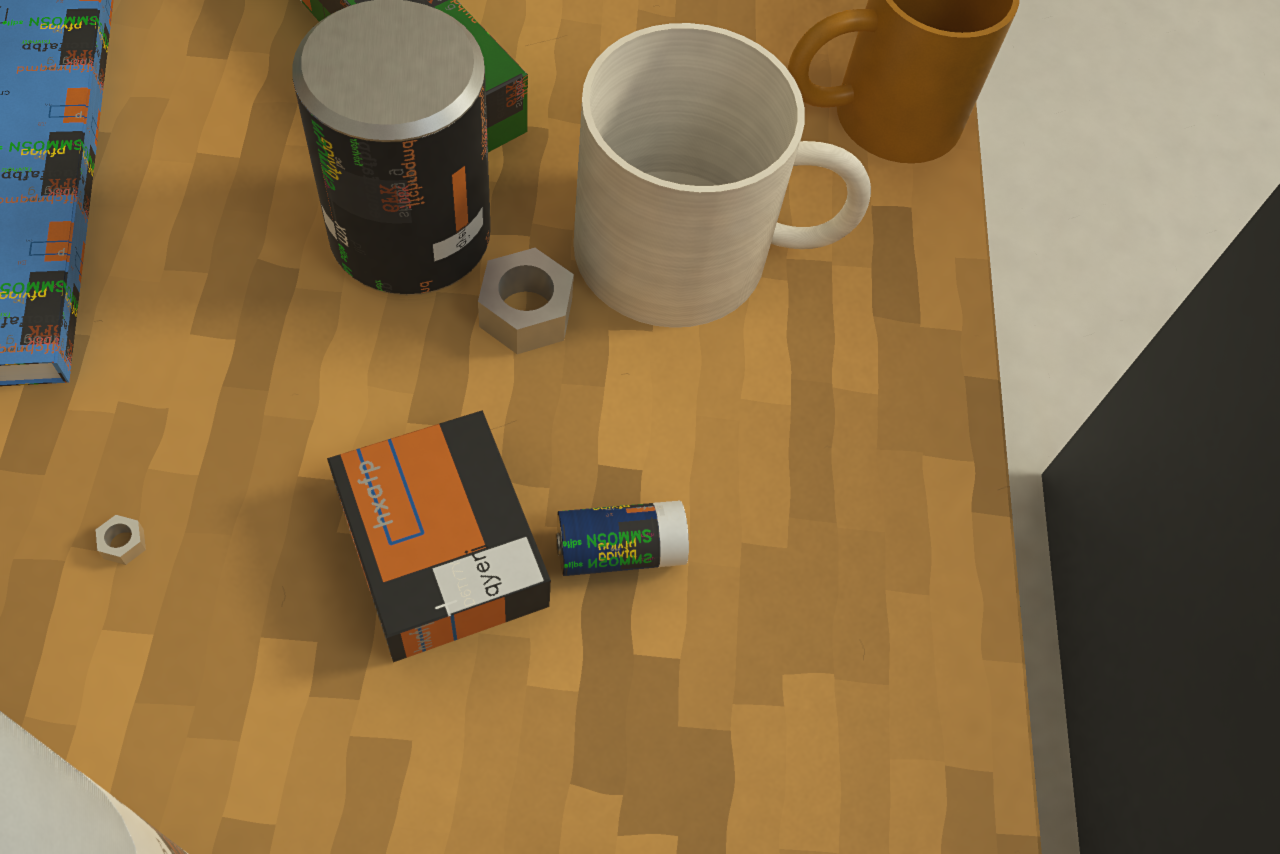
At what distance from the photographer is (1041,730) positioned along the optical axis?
1.174 metres

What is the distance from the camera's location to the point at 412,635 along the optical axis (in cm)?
46.2

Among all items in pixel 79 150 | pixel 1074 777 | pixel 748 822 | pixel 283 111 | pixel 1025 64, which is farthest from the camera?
pixel 1025 64

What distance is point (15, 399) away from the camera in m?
0.520

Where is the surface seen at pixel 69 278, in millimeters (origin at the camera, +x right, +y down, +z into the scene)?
(-246, -64, 534)

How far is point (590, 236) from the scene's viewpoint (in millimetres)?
540

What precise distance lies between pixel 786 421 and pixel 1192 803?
59.5 cm

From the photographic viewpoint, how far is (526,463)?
1.723 ft

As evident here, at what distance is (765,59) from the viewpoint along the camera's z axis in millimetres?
520

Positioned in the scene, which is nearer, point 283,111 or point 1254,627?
point 283,111

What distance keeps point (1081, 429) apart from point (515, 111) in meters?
0.806

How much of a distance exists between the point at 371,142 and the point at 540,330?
114mm

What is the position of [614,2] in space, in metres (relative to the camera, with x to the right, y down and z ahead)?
(-0.014, -0.226, 0.661)

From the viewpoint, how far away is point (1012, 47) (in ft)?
5.286

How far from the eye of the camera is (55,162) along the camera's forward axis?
559mm

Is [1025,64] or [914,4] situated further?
[1025,64]

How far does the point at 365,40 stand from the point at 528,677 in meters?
0.256
